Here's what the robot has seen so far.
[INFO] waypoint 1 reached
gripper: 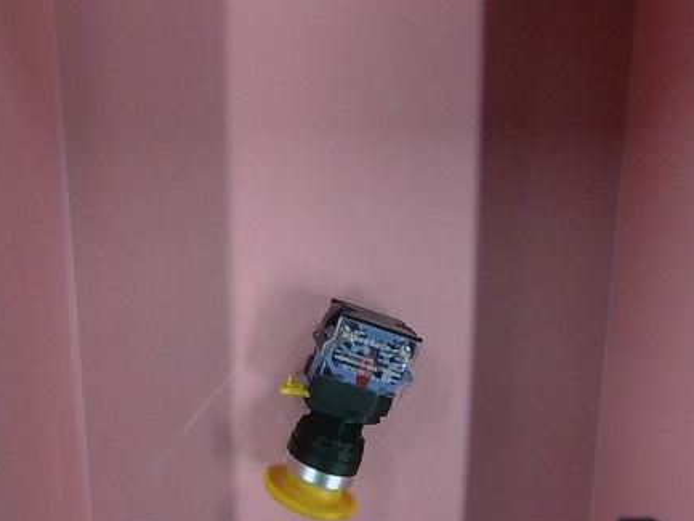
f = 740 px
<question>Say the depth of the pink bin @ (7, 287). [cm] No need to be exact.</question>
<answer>22</answer>
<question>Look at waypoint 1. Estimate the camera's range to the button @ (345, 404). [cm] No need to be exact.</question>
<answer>28</answer>
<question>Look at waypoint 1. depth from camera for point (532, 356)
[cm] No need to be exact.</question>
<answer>32</answer>
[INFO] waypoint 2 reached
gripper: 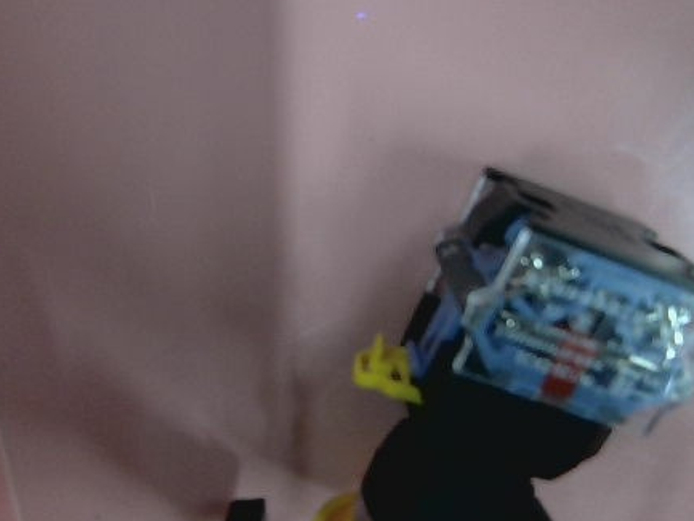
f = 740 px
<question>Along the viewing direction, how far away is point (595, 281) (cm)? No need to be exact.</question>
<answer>10</answer>
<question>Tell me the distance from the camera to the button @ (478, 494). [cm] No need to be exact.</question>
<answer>11</answer>
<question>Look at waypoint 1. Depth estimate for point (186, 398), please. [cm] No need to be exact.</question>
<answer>30</answer>
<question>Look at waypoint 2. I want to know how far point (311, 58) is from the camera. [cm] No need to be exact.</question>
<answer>11</answer>
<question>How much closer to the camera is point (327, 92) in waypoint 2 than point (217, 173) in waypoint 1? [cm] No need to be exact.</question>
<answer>16</answer>
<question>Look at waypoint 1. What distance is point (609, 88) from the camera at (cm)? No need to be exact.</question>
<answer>30</answer>
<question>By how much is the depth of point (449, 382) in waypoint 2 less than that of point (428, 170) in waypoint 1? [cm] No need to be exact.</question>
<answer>19</answer>
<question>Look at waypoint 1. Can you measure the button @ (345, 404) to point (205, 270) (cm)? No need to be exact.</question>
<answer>7</answer>
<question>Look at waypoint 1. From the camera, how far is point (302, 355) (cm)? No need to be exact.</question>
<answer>30</answer>
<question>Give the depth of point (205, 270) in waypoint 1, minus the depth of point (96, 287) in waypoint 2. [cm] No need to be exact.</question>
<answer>16</answer>
